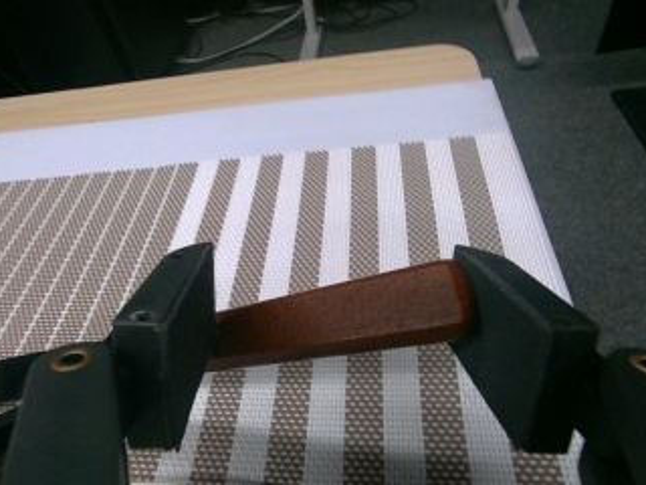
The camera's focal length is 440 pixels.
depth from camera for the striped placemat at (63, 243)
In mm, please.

200

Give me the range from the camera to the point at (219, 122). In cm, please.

24.7

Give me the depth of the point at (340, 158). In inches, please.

8.4

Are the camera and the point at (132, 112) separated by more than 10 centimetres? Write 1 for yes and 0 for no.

1

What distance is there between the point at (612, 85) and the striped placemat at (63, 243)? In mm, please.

1631

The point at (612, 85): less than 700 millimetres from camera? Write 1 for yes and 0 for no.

0

